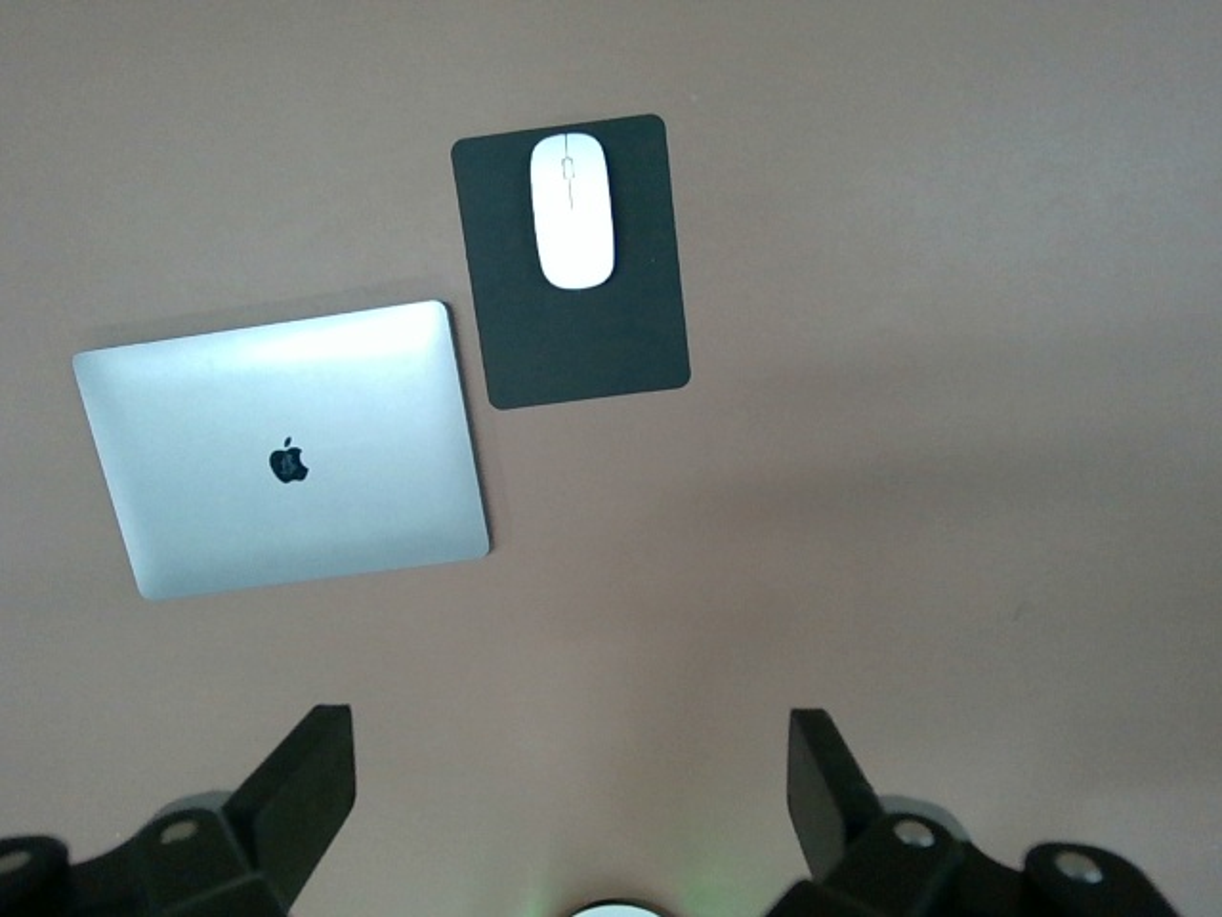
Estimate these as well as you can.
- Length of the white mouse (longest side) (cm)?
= 11.2
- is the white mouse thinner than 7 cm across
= yes
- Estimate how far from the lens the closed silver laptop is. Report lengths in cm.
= 60.1
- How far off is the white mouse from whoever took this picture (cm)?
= 55.2
